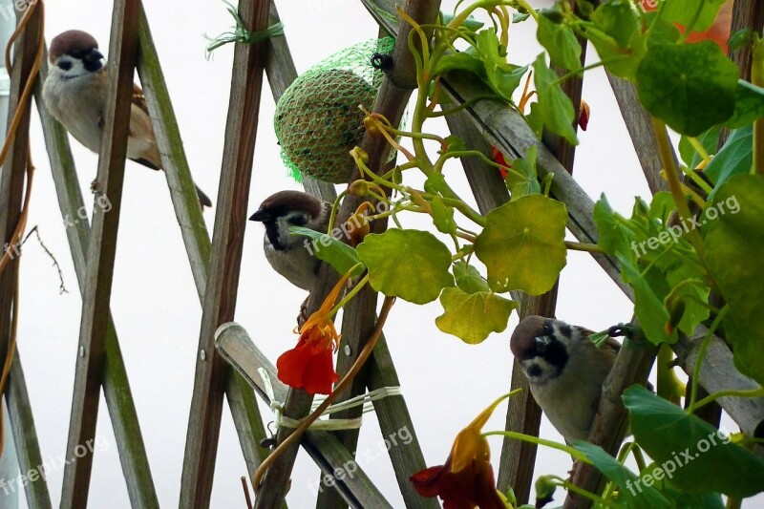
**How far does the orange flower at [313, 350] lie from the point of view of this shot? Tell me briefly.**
The orange flower at [313, 350] sits 644 mm from the camera.

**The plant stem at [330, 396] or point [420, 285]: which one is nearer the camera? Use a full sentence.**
Between the plant stem at [330, 396] and point [420, 285], the one closer to the camera is point [420, 285].

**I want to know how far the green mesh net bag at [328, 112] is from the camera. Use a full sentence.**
From the viewpoint of this photo, the green mesh net bag at [328, 112] is 796 mm away.

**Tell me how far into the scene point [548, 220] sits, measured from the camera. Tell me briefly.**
The z-distance from the camera to point [548, 220] is 567 mm.

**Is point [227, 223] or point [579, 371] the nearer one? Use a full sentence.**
Of point [227, 223] and point [579, 371], nearest the camera position is point [579, 371].

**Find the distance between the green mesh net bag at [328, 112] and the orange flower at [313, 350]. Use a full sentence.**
Between the green mesh net bag at [328, 112] and the orange flower at [313, 350], the distance is 201 mm.

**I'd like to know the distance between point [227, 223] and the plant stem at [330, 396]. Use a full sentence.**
The direct distance between point [227, 223] and the plant stem at [330, 396] works out to 241 mm.

